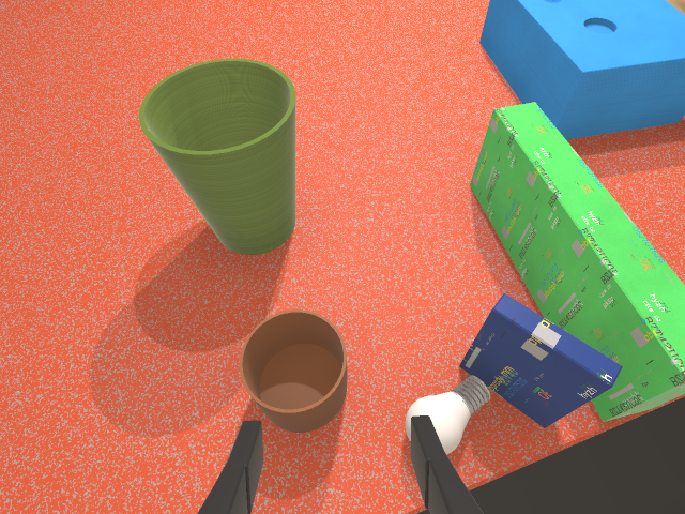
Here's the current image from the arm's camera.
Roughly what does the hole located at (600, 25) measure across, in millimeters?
around 27 millimetres

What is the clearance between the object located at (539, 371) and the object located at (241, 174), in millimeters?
around 145 millimetres

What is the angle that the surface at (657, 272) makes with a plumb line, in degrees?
around 90 deg

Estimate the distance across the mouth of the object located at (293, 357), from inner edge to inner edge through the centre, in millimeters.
around 54 millimetres

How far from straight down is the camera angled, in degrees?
around 34 deg

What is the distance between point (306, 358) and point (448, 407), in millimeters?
around 92 millimetres

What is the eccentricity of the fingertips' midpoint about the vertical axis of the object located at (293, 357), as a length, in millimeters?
around 52 millimetres

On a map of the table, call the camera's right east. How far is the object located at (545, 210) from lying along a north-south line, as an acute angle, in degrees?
around 11 deg

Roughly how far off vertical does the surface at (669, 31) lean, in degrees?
around 90 deg

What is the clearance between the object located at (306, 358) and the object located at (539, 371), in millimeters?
around 71 millimetres

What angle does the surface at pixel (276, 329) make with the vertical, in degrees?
around 1 deg

